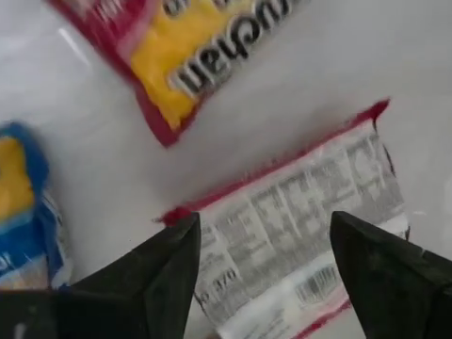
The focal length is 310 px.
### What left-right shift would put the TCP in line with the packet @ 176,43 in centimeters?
3.3cm to the left

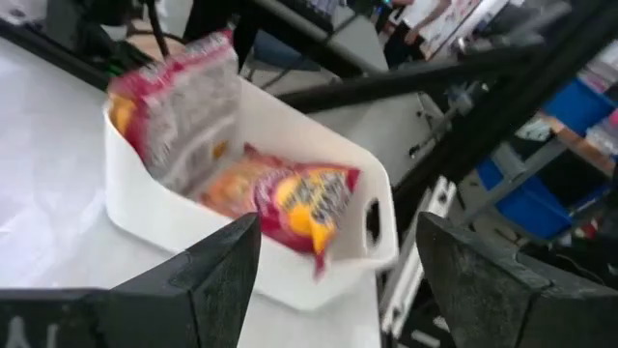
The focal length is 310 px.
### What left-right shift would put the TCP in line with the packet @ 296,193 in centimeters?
2.1cm to the left

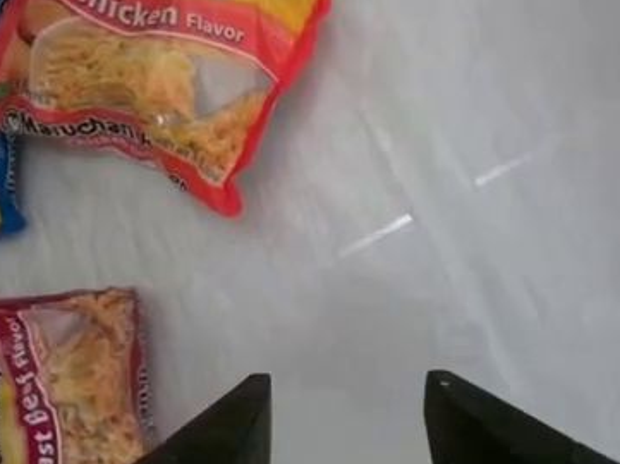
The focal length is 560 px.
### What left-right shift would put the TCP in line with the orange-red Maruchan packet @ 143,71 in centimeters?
6.9cm to the left

